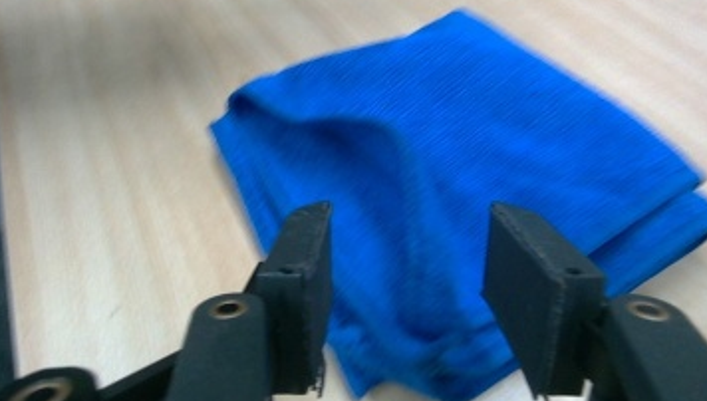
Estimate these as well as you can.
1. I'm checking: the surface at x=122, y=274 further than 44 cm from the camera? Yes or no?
no
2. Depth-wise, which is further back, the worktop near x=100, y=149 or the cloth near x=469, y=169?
the worktop
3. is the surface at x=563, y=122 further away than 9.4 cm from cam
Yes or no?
yes
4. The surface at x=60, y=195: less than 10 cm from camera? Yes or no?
no
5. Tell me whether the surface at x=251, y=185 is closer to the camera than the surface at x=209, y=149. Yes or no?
yes
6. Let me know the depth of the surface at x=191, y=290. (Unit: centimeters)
about 17.1 cm
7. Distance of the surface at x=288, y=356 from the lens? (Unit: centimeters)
about 7.0 cm
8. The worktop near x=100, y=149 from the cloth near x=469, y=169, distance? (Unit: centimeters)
about 18.4 cm
